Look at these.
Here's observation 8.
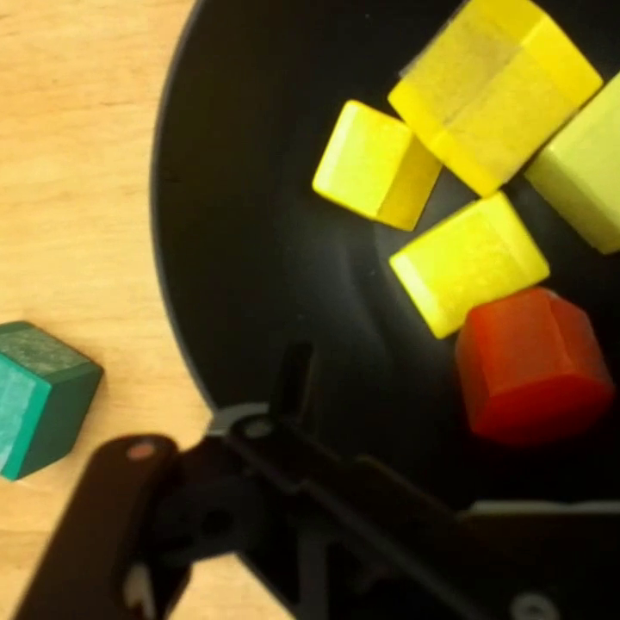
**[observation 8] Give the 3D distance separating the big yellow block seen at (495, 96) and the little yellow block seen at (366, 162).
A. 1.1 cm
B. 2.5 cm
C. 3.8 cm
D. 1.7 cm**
C

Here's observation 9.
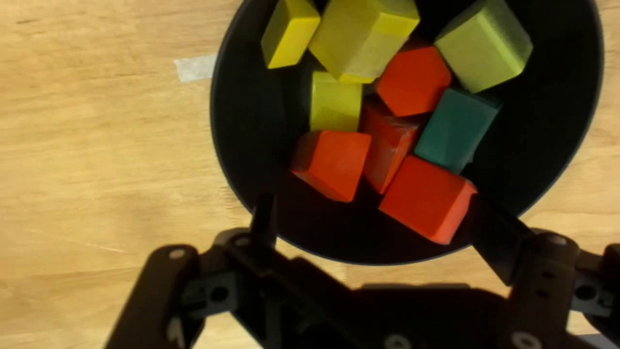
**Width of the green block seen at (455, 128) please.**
2.8 cm.

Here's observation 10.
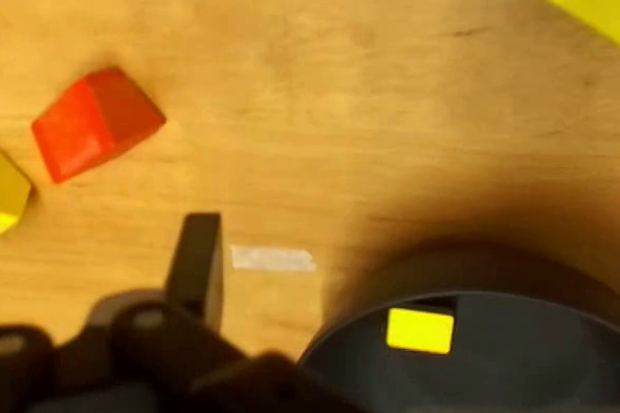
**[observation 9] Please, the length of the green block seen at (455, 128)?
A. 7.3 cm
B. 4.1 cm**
B

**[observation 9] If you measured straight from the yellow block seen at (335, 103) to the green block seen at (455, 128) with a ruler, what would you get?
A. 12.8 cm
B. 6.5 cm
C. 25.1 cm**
B

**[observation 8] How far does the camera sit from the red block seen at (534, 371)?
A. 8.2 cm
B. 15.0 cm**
B

